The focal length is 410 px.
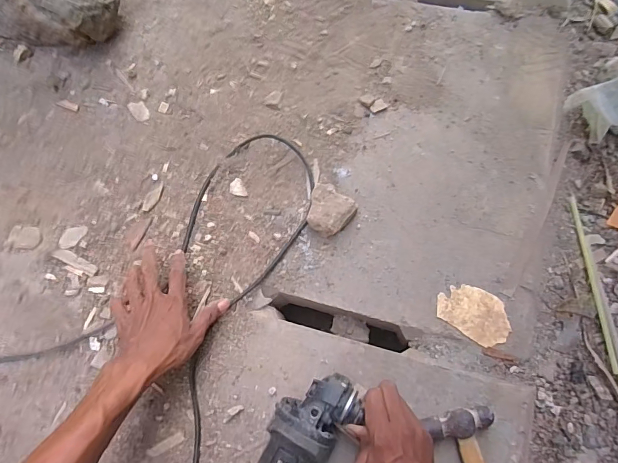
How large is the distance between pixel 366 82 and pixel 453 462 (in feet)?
1.843

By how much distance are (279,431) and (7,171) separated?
53.6cm

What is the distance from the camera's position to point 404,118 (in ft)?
2.099

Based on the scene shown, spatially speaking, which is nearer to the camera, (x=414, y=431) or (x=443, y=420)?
(x=414, y=431)

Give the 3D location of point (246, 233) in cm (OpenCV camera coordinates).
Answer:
(-9.0, 0.3, 60.3)

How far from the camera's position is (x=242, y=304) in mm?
572

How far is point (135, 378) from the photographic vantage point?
1.409 feet

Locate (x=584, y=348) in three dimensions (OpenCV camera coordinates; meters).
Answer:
(0.355, 0.151, 0.498)

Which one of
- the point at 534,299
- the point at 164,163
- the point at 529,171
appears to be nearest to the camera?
the point at 534,299

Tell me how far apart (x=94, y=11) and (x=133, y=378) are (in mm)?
523

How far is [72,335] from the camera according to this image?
0.565m

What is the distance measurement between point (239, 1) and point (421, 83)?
36.2cm

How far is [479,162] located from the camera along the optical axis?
0.594 meters

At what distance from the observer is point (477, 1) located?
697 mm

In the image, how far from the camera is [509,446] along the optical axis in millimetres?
464

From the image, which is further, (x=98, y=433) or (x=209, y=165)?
(x=209, y=165)

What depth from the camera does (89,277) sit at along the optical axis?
1.928 feet

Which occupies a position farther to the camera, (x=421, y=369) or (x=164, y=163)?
(x=164, y=163)

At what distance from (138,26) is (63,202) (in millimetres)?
315

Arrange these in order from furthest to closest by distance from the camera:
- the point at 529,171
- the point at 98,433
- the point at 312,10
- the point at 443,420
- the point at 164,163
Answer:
the point at 312,10 → the point at 164,163 → the point at 529,171 → the point at 443,420 → the point at 98,433

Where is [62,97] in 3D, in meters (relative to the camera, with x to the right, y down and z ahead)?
(-0.382, -0.209, 0.667)

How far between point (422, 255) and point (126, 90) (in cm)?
52.7

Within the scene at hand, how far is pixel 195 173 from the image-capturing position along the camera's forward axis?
641 mm
